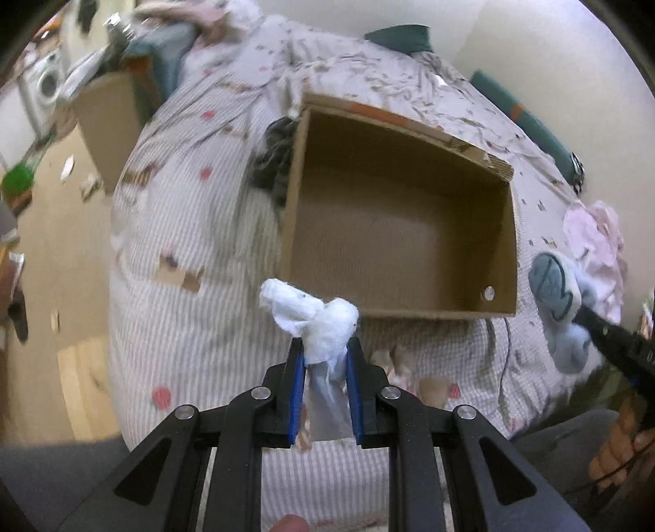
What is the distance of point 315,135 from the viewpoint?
0.239 metres

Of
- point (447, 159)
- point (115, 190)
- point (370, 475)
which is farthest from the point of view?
point (115, 190)

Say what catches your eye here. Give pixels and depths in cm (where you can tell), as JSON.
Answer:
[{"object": "striped duvet", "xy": [184, 244], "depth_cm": 26.8}, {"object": "open cardboard box", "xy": [506, 244], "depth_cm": 27.2}, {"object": "pink garment", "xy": [593, 233]}]

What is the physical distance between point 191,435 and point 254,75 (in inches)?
26.29

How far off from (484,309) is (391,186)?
0.221 meters

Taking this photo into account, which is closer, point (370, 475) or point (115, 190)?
point (370, 475)

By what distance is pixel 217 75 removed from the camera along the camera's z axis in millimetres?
375

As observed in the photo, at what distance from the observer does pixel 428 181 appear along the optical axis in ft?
1.021

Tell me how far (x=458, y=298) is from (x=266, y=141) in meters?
0.357

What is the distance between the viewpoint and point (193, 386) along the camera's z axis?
20.9cm

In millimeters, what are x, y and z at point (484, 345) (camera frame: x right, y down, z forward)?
(223, 94, 292)

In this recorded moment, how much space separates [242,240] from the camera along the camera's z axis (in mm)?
292

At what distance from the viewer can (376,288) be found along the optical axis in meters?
0.304

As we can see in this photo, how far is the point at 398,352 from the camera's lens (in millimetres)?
261

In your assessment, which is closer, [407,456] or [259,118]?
[407,456]

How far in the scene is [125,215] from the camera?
30.9cm

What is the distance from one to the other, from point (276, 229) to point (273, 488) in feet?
0.946

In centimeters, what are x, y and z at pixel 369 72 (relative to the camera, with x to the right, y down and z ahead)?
(17.5, -80.0, 72.7)
